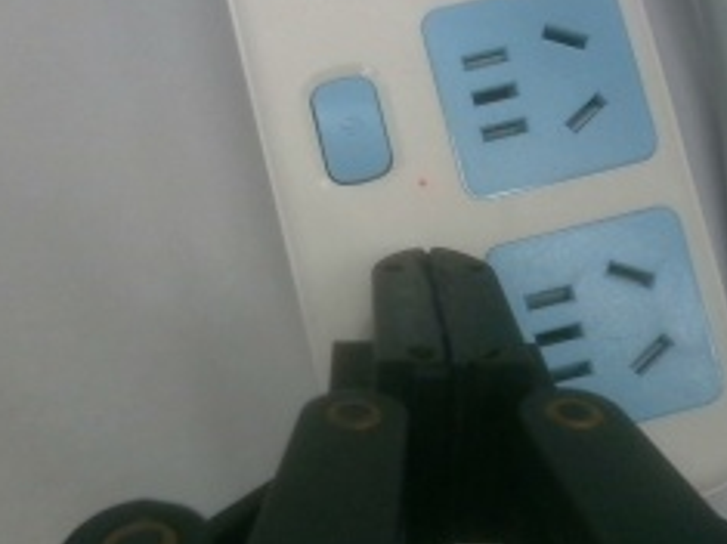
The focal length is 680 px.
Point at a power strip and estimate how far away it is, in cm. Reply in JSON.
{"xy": [465, 119], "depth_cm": 11.3}
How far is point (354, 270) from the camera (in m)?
0.112
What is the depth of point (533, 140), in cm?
11.3
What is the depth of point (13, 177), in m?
0.142
